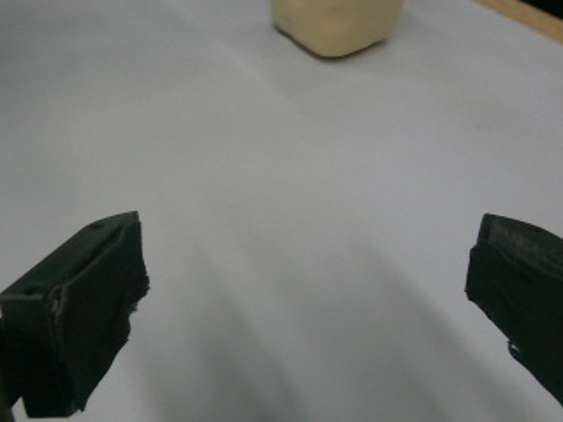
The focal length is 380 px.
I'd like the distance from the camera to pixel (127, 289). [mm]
80 mm

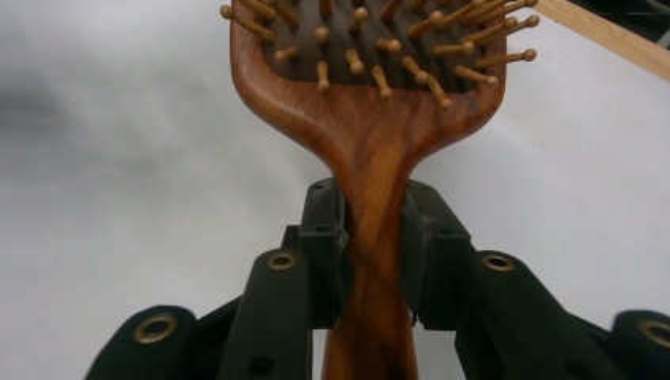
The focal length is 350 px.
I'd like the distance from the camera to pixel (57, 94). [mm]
256 mm

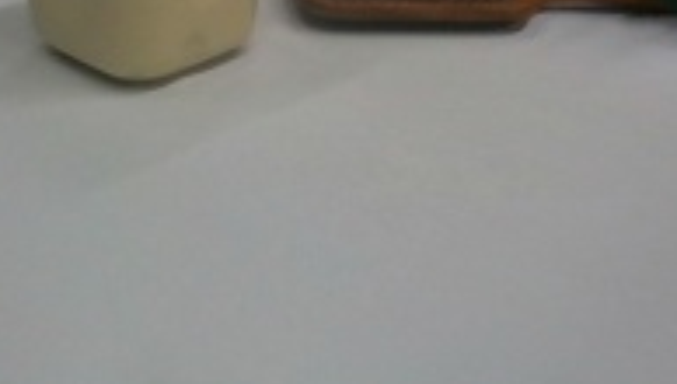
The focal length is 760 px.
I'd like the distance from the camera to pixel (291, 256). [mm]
234 mm

